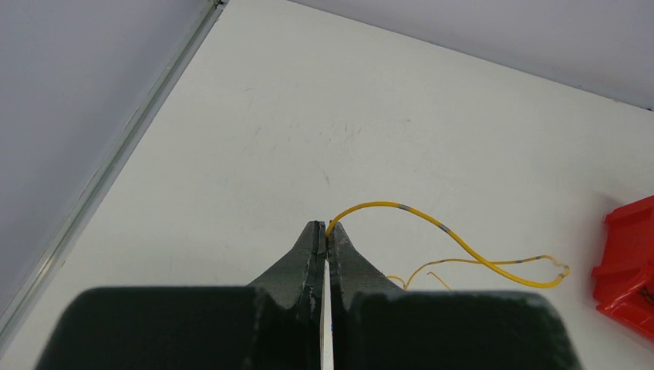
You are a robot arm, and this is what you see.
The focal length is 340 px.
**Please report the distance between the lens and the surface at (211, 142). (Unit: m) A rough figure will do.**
About 0.47 m.

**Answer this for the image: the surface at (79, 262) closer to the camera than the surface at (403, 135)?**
Yes.

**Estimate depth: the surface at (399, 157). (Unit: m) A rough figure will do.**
About 0.49 m.

